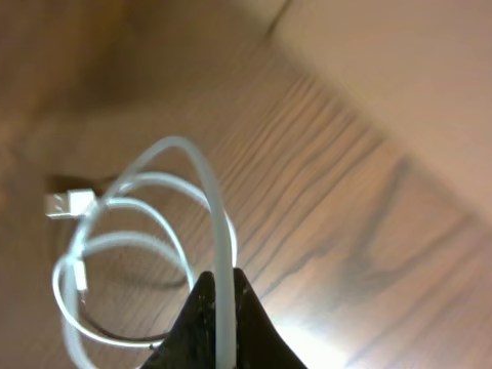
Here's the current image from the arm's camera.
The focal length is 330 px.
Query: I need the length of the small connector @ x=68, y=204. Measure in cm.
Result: 3.0 centimetres end to end.
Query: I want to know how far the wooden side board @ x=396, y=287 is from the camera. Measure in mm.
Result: It's roughly 228 millimetres from the lens.
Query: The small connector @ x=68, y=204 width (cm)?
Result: roughly 1.6 centimetres
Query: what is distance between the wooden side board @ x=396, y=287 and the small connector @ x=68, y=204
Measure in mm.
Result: Close to 225 millimetres.
